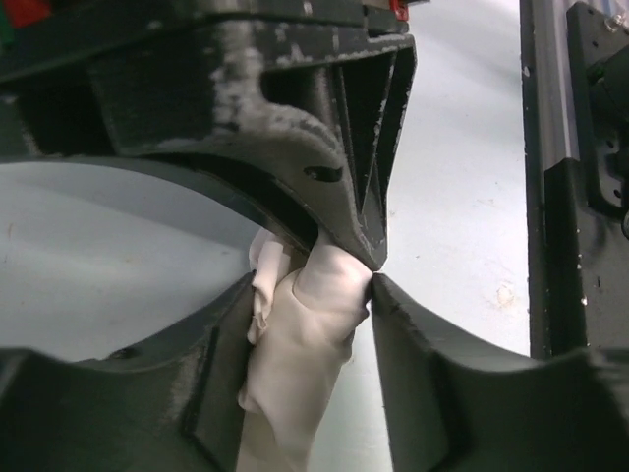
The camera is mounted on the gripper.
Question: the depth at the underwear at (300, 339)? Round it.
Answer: Depth: 12cm.

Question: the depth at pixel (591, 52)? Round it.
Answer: Depth: 29cm.

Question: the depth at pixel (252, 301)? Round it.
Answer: Depth: 13cm.

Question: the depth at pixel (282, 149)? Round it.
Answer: Depth: 7cm.

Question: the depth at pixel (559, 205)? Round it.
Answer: Depth: 24cm.

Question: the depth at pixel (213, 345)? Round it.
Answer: Depth: 9cm.

